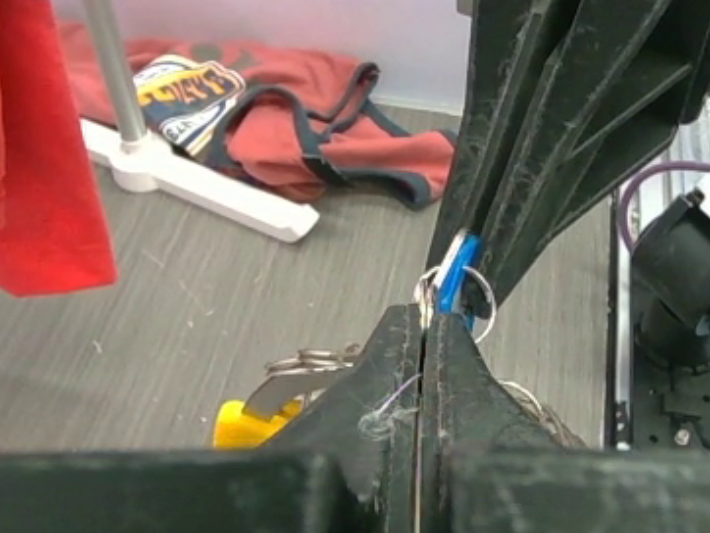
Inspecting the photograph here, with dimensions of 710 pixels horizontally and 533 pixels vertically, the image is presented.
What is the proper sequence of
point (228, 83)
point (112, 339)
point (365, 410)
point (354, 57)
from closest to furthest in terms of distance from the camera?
point (365, 410) → point (112, 339) → point (228, 83) → point (354, 57)

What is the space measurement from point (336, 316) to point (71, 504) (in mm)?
591

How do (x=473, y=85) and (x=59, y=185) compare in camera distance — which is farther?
(x=59, y=185)

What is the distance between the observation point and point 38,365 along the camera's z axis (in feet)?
2.011

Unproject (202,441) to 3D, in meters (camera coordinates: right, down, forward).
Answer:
(-0.107, 0.125, 0.566)

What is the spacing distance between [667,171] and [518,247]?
0.581m

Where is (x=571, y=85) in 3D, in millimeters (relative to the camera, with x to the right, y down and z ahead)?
(43, -36, 147)

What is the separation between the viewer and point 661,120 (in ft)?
0.605

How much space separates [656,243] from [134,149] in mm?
459

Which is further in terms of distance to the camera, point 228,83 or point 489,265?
point 228,83

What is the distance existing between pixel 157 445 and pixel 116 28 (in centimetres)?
32.3

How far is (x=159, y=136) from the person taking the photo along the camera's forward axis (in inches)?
28.29

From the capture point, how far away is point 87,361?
613 mm

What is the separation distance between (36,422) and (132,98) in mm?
275

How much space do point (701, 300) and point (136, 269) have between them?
1.472 ft

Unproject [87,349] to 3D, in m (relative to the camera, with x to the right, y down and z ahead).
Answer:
(-0.206, 0.064, 0.619)

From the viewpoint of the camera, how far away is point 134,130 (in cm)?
69.3

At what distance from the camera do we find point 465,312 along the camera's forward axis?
0.164 meters

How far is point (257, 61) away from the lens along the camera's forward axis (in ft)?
2.585

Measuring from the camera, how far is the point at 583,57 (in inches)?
5.73

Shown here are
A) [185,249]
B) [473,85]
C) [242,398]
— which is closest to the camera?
[473,85]

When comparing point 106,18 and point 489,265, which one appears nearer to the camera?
point 489,265

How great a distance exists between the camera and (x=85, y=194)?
445mm
